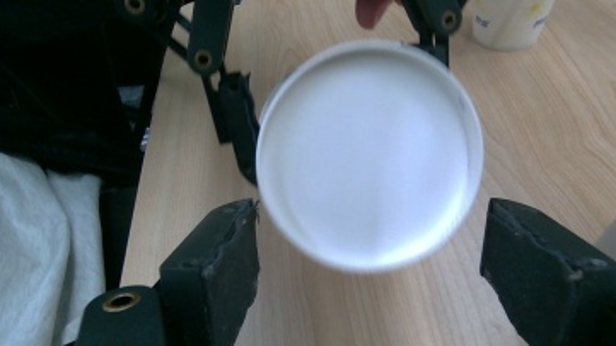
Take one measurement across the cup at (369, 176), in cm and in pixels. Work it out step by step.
True size ≈ 7.2 cm
Endpoints: (369, 41), (369, 271)
Size in the image = 271 − 41 = 230 px
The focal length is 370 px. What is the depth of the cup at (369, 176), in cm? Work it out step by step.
Distance from the camera = focal length × true size ÷ size in the image = 370 × 7.2 ÷ 230 = 11.6 cm
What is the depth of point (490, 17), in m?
0.283
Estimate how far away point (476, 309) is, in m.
0.188
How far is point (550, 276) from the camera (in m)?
0.072
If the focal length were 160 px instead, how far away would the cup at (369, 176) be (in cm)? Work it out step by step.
Distance from the camera = focal length × true size ÷ size in the image = 160 × 7.2 ÷ 230 = 5.0 cm
